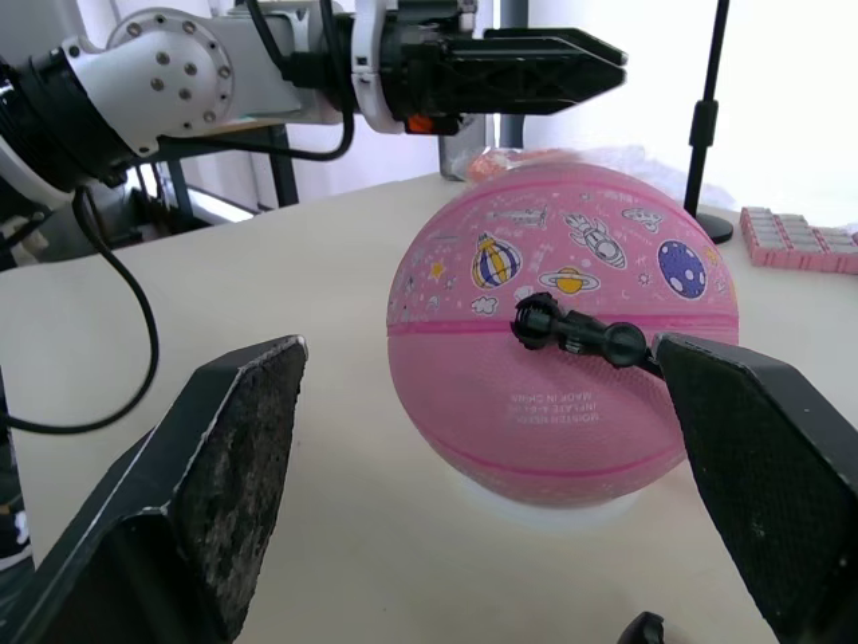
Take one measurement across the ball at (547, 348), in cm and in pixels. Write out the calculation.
Physical size ≈ 15.4 cm
Edges: (484, 486), (627, 175)
Size in pixels = √((627 − 484)² + (486 − 175)²) = 342 px
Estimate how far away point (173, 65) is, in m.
0.246
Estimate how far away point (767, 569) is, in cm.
6.9
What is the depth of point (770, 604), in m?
0.069
